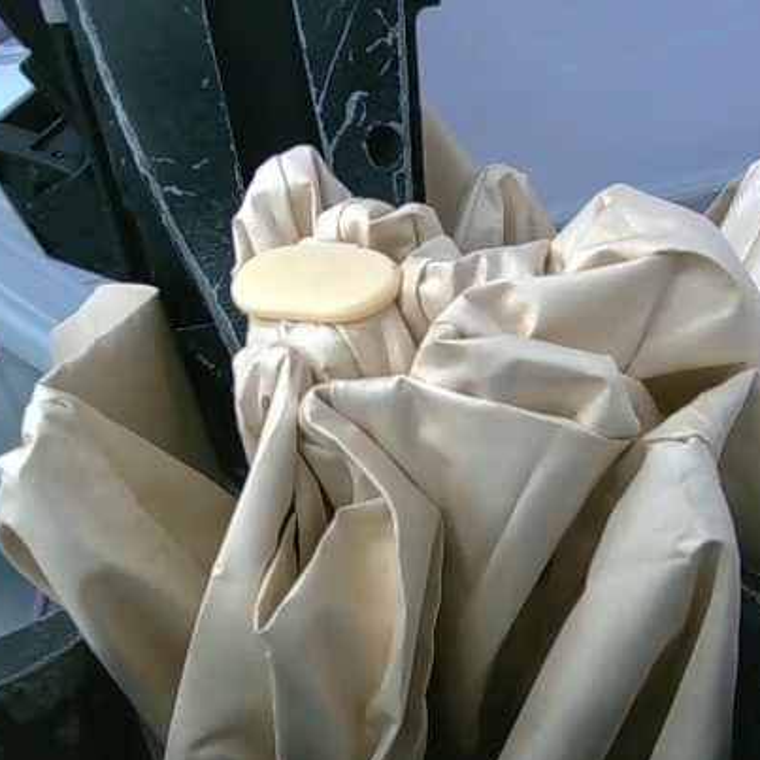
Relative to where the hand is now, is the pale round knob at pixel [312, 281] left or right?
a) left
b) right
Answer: a) left
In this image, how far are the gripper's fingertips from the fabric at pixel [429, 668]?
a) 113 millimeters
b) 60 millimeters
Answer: b) 60 millimeters
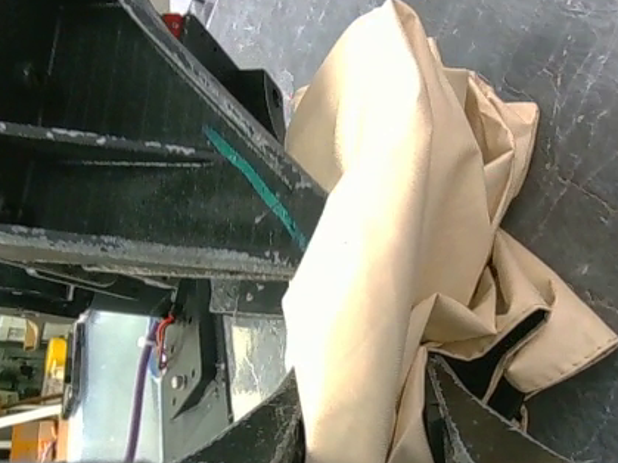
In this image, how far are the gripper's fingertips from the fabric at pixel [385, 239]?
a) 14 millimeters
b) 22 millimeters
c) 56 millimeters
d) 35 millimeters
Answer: c) 56 millimeters
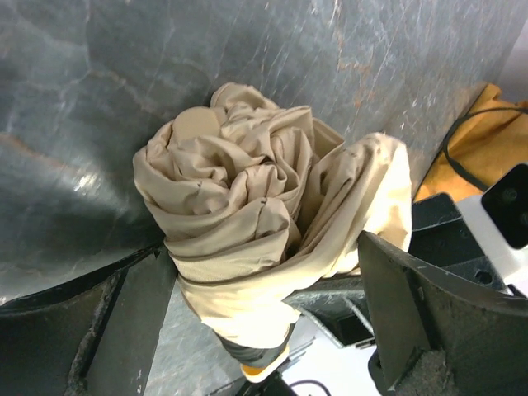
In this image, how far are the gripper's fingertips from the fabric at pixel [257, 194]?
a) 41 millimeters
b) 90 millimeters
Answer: a) 41 millimeters
